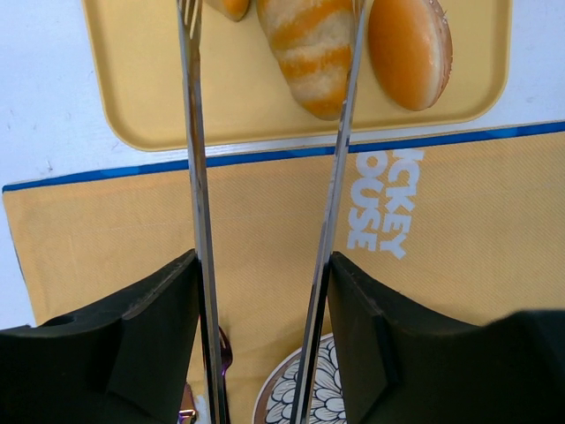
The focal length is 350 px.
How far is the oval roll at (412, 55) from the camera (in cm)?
23.0
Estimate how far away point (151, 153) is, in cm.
28.1
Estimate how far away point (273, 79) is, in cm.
26.6
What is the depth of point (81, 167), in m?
0.285
